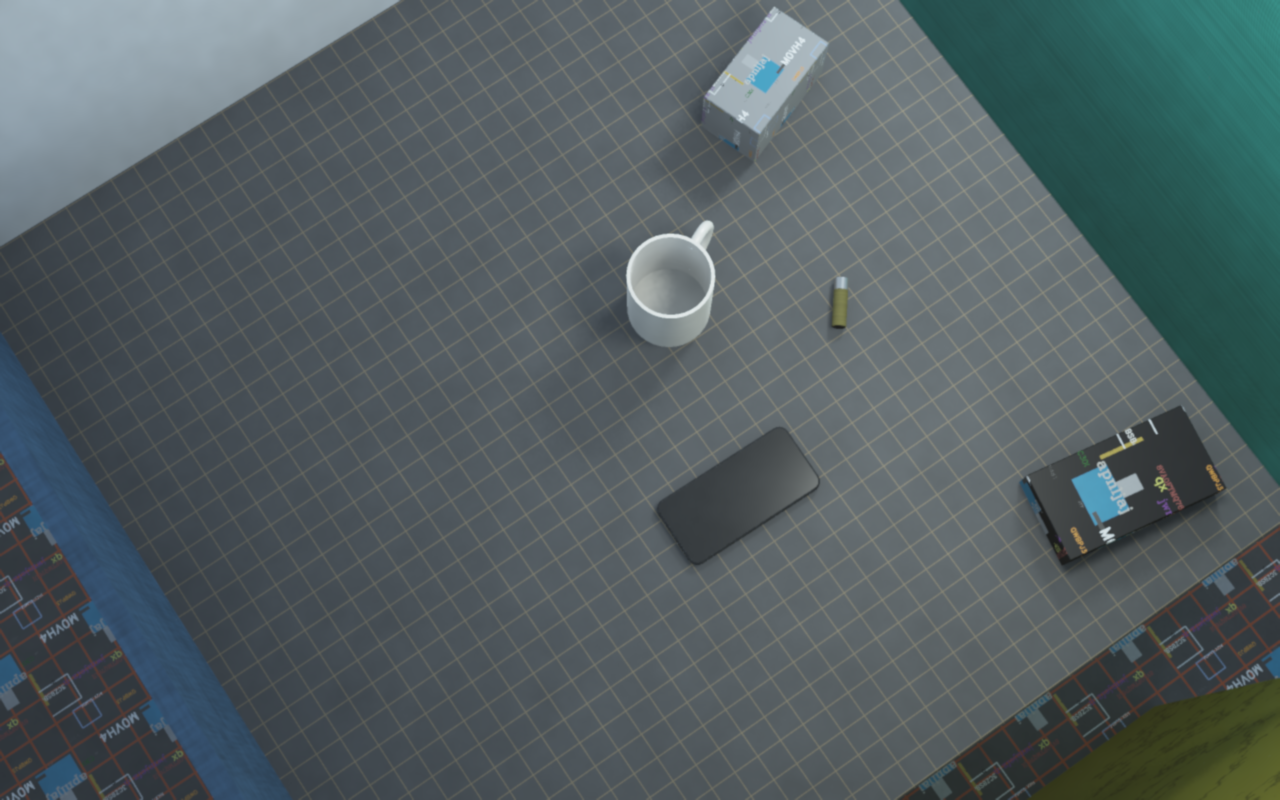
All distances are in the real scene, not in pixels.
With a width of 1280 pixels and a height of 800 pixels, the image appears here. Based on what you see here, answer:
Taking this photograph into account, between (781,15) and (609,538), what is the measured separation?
1.775ft

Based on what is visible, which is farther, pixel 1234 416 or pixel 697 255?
pixel 1234 416

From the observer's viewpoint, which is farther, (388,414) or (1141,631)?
(1141,631)

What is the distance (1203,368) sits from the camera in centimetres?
227.4

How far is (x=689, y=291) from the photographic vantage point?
174.6 centimetres

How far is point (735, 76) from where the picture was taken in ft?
5.657

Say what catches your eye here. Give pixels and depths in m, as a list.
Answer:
- phone (738, 495): 1.694 m
- mug (671, 287): 1.747 m

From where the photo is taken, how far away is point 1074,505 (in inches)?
65.58

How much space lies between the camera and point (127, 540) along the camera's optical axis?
167.3cm

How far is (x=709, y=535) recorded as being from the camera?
168.5 centimetres

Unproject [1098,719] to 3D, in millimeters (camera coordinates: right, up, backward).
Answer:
(654, -455, -2515)

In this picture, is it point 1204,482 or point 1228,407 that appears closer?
point 1204,482

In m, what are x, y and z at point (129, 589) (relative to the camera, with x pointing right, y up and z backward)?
(-0.442, -0.164, -1.527)

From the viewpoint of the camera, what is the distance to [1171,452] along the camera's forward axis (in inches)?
66.06

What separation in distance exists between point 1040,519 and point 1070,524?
0.036 meters

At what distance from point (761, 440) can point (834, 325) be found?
5.36 inches

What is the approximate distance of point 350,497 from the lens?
1701mm

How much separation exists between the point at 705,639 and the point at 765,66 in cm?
55.9
